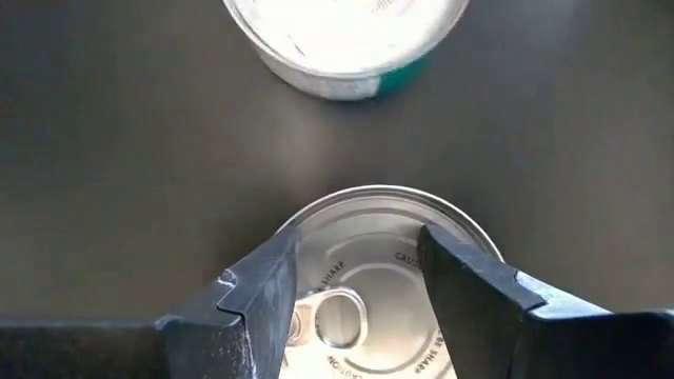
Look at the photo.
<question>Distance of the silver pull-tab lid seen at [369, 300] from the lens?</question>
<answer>11.6 cm</answer>
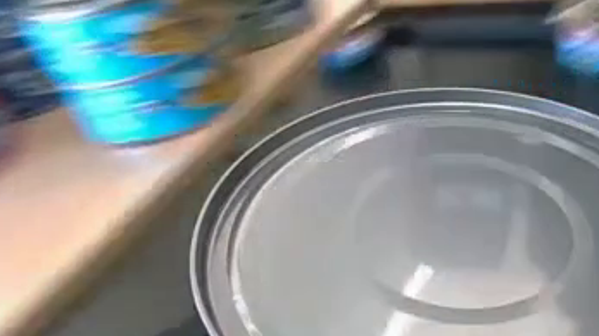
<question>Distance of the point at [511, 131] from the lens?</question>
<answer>10.3 cm</answer>
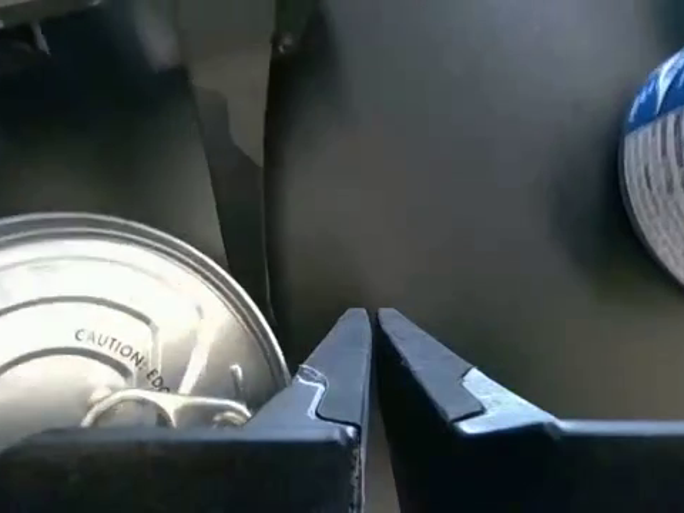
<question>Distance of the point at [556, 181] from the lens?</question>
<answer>13.7 cm</answer>
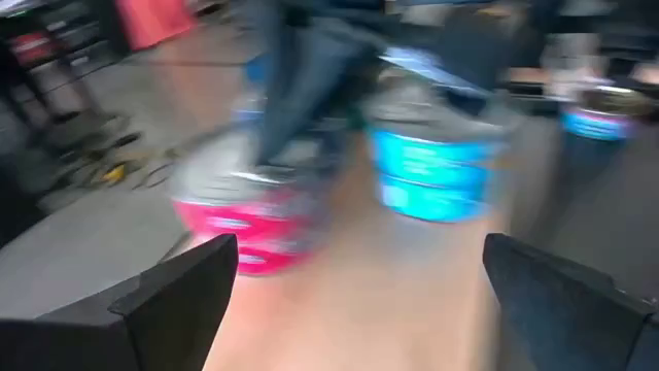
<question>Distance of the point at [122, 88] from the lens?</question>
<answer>352.5 cm</answer>
